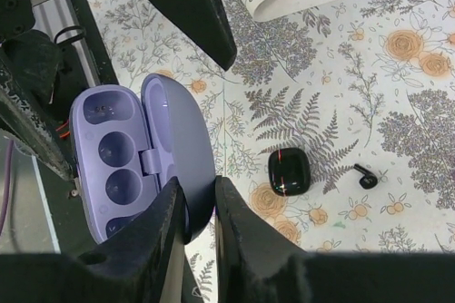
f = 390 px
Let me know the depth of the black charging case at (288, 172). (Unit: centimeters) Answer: Estimated at 42.6 cm.
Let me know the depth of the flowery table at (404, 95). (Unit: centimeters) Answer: Estimated at 43.3 cm.
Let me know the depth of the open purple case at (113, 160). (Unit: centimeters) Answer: Estimated at 14.5 cm.
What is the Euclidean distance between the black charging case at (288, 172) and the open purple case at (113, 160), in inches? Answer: Around 12.2 in.
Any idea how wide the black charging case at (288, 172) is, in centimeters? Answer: Roughly 4.5 cm.
